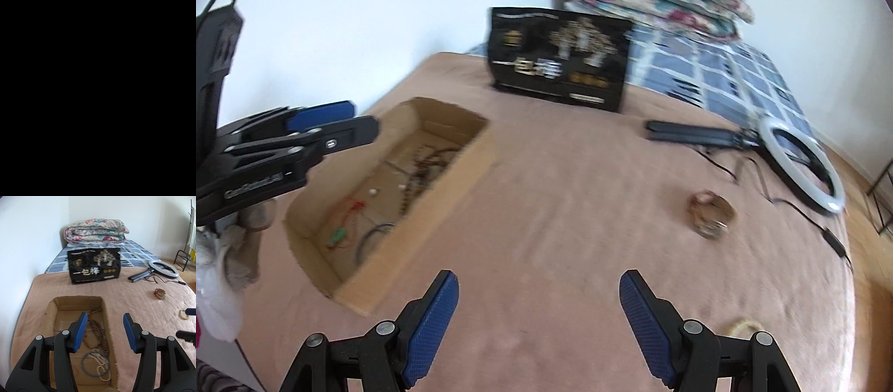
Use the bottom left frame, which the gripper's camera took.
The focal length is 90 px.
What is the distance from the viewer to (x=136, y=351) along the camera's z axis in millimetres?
61

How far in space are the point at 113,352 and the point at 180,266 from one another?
2.10m

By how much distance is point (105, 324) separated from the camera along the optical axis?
234 mm

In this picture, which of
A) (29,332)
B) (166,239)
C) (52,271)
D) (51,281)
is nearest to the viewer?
(29,332)

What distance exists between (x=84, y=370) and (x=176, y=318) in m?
0.37

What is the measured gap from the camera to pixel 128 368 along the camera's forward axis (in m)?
0.17

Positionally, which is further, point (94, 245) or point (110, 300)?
point (94, 245)

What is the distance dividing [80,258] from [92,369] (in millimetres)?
385

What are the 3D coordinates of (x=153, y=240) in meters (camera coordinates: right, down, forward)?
(1.049, -1.030, 1.325)

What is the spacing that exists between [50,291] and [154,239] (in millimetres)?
1891

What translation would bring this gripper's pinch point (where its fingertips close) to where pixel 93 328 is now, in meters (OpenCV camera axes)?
(-0.024, 0.069, 0.128)

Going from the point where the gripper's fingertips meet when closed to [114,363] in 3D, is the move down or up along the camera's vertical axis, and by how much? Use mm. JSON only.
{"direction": "down", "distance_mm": 110}

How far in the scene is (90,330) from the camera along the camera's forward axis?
0.843ft

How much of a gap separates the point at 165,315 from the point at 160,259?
181.0cm

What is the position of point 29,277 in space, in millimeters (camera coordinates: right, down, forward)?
(-367, -81, 393)

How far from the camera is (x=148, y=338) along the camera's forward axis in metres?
0.06

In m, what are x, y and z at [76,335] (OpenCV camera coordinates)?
(-0.020, 0.037, 0.077)

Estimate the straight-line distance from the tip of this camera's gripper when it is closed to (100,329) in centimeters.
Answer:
13.9

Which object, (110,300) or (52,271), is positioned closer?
(110,300)

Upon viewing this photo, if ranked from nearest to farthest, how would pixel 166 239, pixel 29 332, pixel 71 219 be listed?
pixel 29 332 → pixel 71 219 → pixel 166 239

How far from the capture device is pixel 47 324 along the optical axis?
229mm

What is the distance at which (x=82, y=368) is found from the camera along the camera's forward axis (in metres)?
0.17

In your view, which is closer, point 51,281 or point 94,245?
point 51,281

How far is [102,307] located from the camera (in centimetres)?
27.7

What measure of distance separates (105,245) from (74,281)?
0.74 metres

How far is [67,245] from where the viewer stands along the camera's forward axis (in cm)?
90.7

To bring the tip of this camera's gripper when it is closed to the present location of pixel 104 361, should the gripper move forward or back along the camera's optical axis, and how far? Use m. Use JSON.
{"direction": "forward", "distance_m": 0.055}
